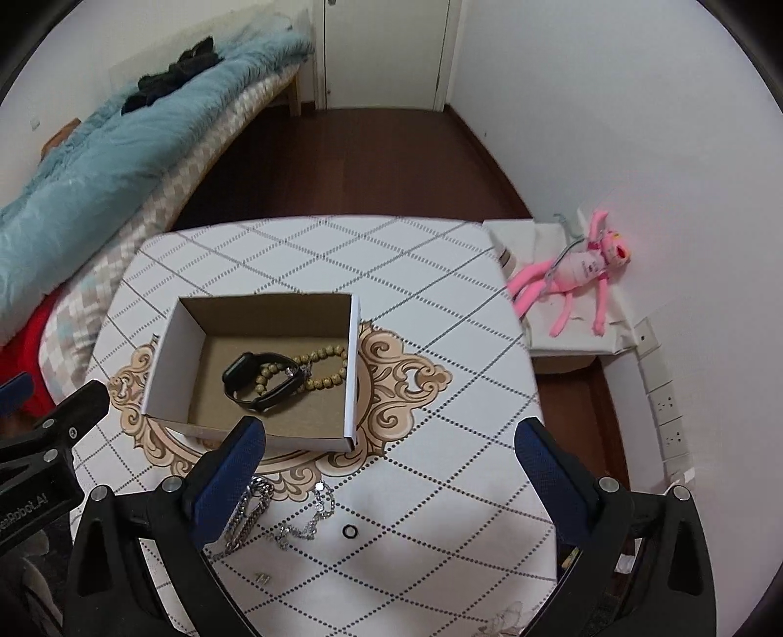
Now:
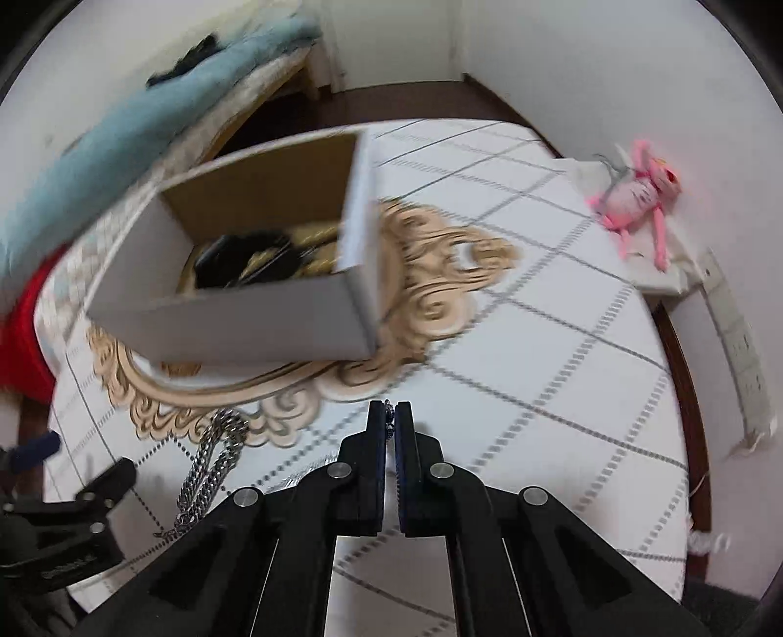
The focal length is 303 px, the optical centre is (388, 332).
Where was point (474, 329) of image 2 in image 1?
[414, 434]
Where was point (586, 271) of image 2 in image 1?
[498, 391]
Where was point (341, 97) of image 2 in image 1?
[323, 116]
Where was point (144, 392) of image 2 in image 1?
[183, 457]
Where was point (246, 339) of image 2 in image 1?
[276, 443]
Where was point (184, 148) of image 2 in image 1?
[173, 186]
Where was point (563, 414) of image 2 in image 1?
[461, 487]
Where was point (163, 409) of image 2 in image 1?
hidden
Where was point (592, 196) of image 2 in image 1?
[544, 261]
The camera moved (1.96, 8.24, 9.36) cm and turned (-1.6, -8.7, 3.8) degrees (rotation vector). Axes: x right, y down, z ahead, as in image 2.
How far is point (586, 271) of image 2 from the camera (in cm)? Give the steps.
In image 1: (498, 391)
Lens distortion: too large to triangulate
Depth by eye ~ 16.9 cm
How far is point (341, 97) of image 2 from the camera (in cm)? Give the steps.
In image 1: (323, 116)
Lens distortion: too large to triangulate
Depth by eye ~ 151.1 cm
